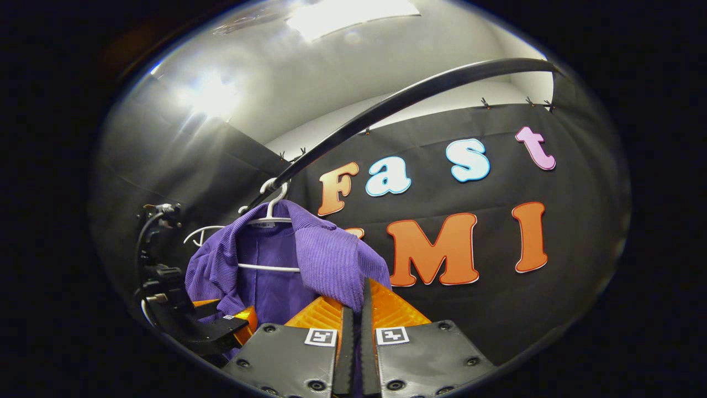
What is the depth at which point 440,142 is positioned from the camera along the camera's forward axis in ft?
2.469

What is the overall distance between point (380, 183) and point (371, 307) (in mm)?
768

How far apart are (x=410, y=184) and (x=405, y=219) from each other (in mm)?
179

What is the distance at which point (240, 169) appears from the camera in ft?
3.056

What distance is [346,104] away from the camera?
188.2 centimetres

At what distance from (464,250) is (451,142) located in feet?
1.833

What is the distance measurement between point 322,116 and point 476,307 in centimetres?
246.4

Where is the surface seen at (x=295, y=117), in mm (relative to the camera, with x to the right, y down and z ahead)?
(-798, -1294, 2011)

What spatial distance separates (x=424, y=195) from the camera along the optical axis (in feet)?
2.288

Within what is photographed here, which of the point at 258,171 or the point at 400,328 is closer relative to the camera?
the point at 400,328

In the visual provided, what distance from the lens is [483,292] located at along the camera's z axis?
1.383 feet

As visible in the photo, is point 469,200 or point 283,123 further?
point 283,123

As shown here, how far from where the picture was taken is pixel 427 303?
0.508 m

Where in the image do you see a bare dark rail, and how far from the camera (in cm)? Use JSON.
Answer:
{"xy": [409, 98], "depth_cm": 13.0}

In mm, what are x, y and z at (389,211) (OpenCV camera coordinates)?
(146, 43, 749)

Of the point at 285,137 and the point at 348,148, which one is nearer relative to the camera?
the point at 348,148

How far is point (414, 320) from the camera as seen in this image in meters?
0.074

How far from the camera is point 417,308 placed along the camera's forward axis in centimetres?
51.5
